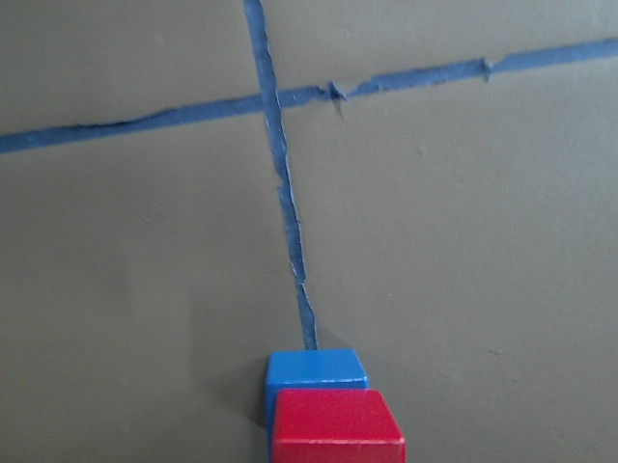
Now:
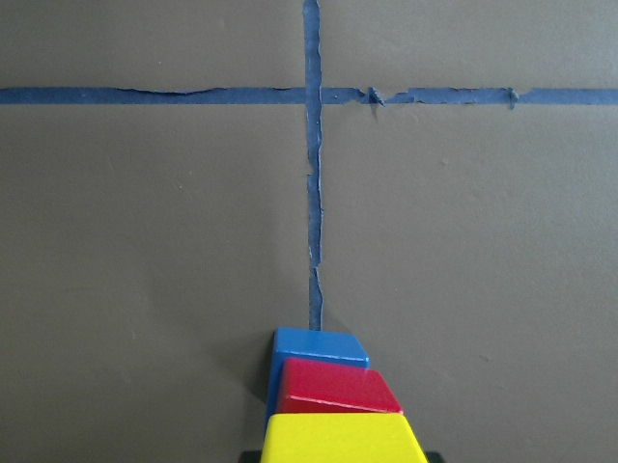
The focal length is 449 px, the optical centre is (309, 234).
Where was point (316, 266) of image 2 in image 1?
[302, 283]
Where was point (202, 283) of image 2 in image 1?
[184, 317]
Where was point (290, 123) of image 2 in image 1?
[250, 135]
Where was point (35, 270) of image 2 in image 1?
[10, 330]
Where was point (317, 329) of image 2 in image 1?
[313, 348]
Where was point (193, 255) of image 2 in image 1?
[170, 289]
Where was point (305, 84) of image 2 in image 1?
[260, 90]
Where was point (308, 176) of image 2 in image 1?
[279, 188]
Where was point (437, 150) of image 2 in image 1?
[413, 139]
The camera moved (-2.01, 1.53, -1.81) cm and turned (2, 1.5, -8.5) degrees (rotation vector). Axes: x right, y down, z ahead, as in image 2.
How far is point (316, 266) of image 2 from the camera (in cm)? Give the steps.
In image 1: (302, 283)
Lens distortion: small
Without the rotation = (302, 283) rotated by (-2, -1.5, 8.5) degrees = (282, 296)
Shift in x = 282 - 316 = -34 px
Pixels from centre = 282 - 309 = -27 px
Depth = (focal length * move right - pixels from centre * move ahead) / shift = (449 * (-2.01) - (-27) * (-1.81)) / (-34) = (-902.49 - 48.87) / (-34) = -951.36 / (-34) = 28.0 cm
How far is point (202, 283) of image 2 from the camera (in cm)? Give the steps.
In image 1: (184, 317)
Lens distortion: small
Without the rotation = (184, 317) rotated by (-2, -1.5, 8.5) degrees = (158, 313)
Shift in x = 158 - 202 = -44 px
Pixels from centre = 158 - 309 = -151 px
Depth = (focal length * move right - pixels from centre * move ahead) / shift = (449 * (-2.01) - (-151) * (-1.81)) / (-44) = (-902.49 - 273.31) / (-44) = -1175.8 / (-44) = 26.7 cm
